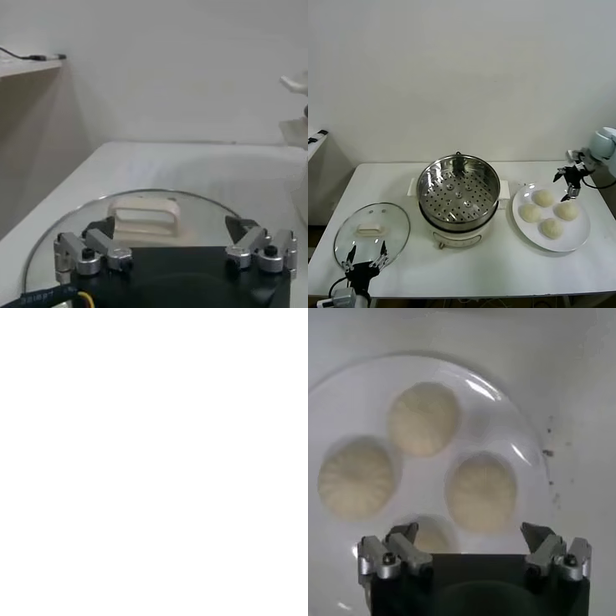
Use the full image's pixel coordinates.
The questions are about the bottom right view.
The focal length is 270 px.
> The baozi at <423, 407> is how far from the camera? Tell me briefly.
0.311 m.
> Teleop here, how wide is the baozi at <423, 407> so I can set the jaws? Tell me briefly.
About 0.075 m.
